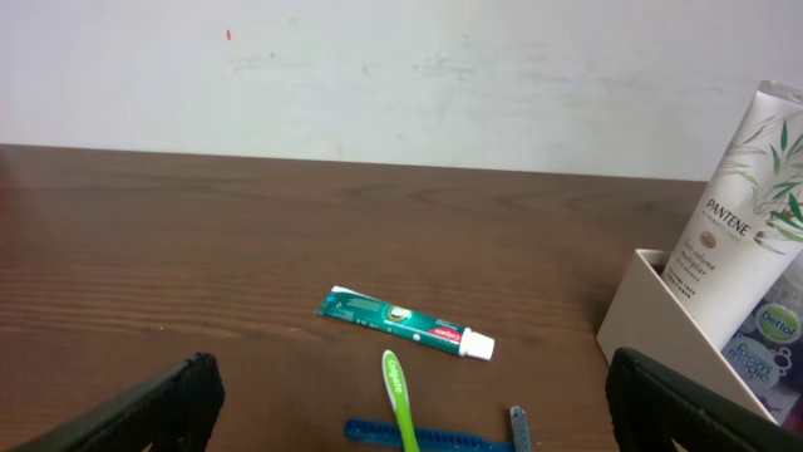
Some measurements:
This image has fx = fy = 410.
**Going by the picture, should the white tube be shifted left or right to make it less off-centre?**
left

**If the green packet at x=349, y=306 drifted to the left in the image, would it gain clearance from the white tube?**
yes

**Using a depth slice that isolates whichever of the white tube and the green packet at x=349, y=306 is nearer, would the slice contain the green packet at x=349, y=306?**
no

**Suppose a depth sensor read the white tube as exactly as far away as the green packet at x=349, y=306, and the reading for the green packet at x=349, y=306 was accurate. Was the reading for the white tube too low or too high?**
too high

